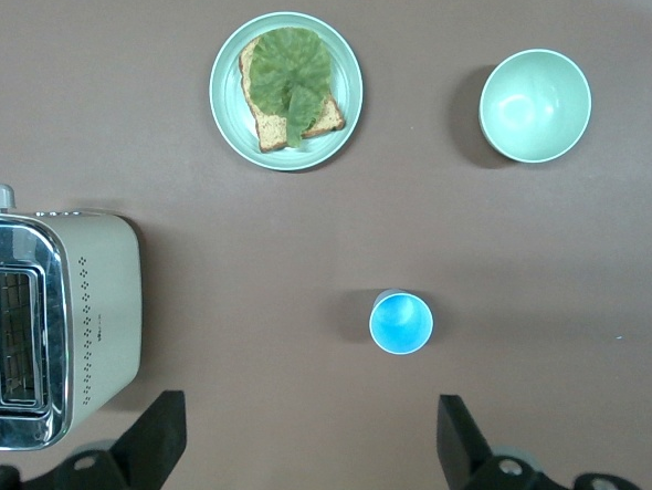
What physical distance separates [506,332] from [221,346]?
1.346ft

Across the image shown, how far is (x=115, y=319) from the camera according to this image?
1.747 ft

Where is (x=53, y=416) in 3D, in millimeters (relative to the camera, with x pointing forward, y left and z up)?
(455, 289, -182)

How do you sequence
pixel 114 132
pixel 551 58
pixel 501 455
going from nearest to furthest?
pixel 501 455, pixel 551 58, pixel 114 132

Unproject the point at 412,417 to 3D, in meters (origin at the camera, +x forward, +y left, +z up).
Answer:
(0.618, -0.128, -0.253)

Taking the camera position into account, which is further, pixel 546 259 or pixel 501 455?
pixel 546 259

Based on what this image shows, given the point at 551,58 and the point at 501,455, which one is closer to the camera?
the point at 501,455

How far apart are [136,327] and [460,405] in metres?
0.548

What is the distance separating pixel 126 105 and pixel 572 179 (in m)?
0.618

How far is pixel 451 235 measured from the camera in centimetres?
58.9

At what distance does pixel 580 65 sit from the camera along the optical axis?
55.8 cm

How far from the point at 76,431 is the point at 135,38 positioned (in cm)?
57.7

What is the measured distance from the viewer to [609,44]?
554 mm

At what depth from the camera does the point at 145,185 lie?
1.984 ft

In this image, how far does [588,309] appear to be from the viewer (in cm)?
58.8

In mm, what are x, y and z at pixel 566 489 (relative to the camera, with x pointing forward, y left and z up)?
(103, -60, -61)

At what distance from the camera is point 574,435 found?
607 mm

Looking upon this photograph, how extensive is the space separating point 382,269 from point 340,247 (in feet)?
0.218

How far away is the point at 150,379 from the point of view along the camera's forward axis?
0.633 meters

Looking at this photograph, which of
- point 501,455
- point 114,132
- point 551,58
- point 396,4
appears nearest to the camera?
point 501,455

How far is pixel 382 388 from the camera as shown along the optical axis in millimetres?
616

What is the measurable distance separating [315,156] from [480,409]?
17.03 inches

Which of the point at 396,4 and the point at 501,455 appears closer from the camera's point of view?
the point at 501,455
